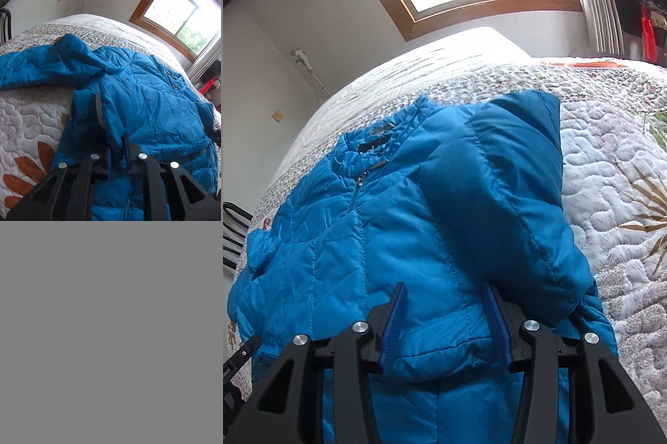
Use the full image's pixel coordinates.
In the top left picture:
- the spot at pixel (44, 57) z distance from camera: 17.6 centimeters
- range the bright blue puffer jacket @ (151, 102) to the spot at pixel (153, 61): 24.0 centimeters
- the spot at pixel (144, 60) camera distance: 28.6 centimeters
- camera-to-bright blue puffer jacket @ (151, 102) distance: 16.1 centimeters
- closer one (the spot at pixel (170, 38), the spot at pixel (48, 55)): The spot at pixel (48, 55)
- estimated depth of the spot at pixel (68, 148): 11.3 centimeters
